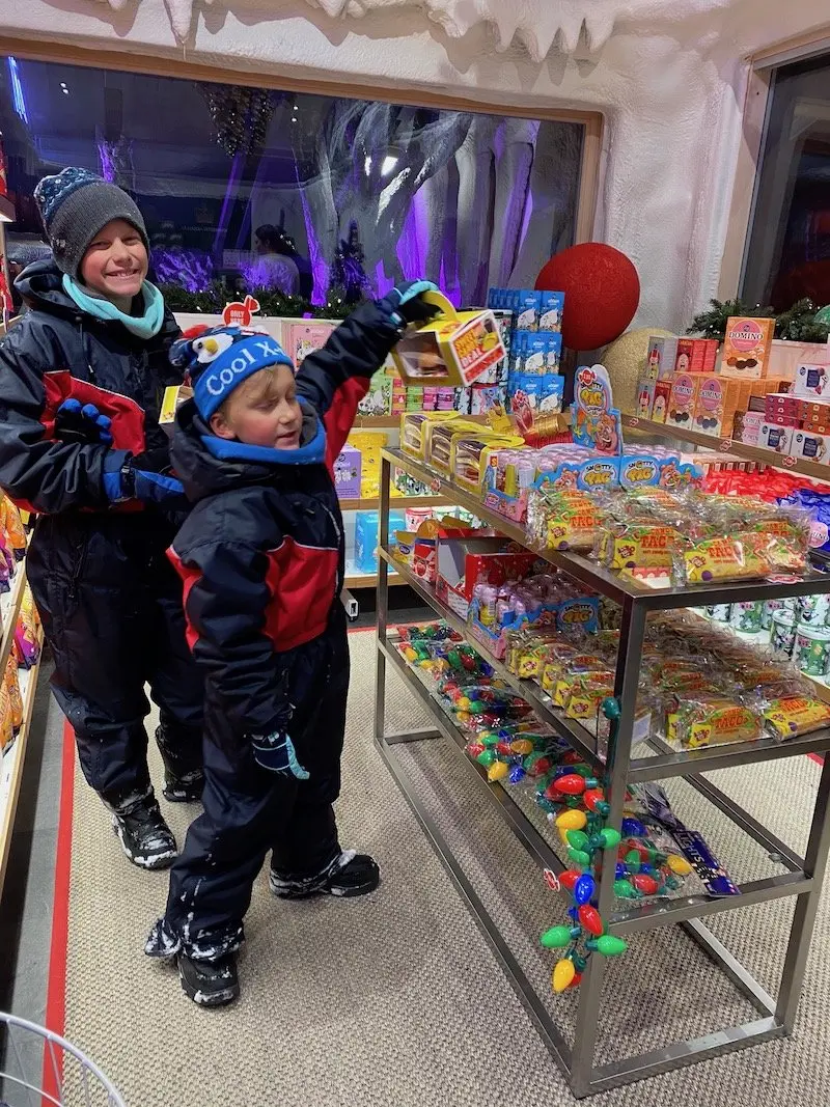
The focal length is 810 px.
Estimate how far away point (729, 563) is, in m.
1.482
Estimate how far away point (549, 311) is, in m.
3.736
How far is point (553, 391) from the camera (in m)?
3.904
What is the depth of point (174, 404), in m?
1.655
